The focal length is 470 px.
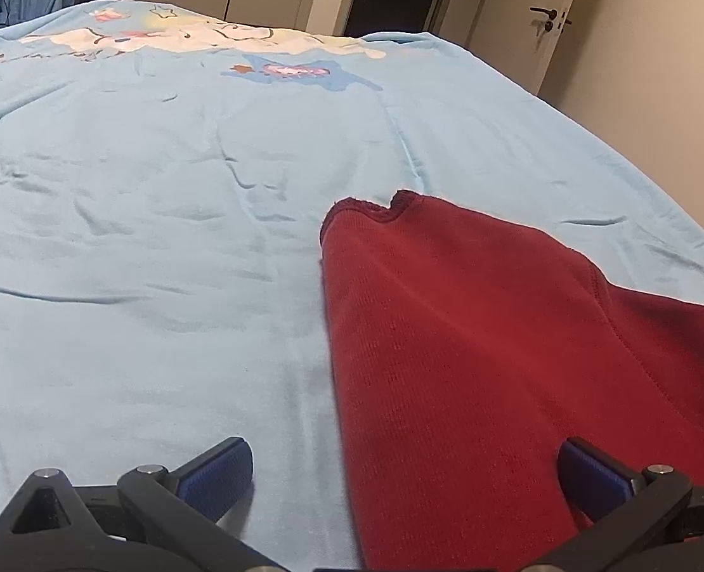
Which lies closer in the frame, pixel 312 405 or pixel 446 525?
pixel 446 525

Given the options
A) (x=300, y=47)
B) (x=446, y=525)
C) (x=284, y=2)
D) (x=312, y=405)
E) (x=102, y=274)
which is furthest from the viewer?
(x=284, y=2)

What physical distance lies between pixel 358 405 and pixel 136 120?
1.355 feet

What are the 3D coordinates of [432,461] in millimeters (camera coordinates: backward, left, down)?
(-150, -26, 59)

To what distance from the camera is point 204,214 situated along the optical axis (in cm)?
31.1

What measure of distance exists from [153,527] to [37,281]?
0.21m

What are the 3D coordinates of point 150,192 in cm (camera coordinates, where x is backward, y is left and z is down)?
(-32.3, 14.9, -7.0)

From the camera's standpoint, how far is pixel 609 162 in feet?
2.15

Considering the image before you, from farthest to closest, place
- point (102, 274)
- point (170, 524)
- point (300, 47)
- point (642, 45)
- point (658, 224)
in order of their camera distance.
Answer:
point (642, 45) → point (300, 47) → point (658, 224) → point (102, 274) → point (170, 524)

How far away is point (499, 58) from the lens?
7.877 feet

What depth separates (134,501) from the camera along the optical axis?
0.08m

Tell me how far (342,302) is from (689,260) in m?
0.42

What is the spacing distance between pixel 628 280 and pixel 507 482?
309 mm

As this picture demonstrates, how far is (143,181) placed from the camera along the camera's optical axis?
1.101 ft

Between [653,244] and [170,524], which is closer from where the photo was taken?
[170,524]

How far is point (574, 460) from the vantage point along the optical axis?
0.13m

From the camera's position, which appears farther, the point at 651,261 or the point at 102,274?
the point at 651,261

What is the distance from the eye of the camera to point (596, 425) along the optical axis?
165 millimetres

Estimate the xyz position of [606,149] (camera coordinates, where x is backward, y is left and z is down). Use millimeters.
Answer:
(-688, -414, -237)

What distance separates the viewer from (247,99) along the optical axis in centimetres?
56.6

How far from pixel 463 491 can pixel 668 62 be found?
226.3 centimetres

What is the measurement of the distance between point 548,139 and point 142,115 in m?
0.59

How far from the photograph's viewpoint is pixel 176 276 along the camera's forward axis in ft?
0.82
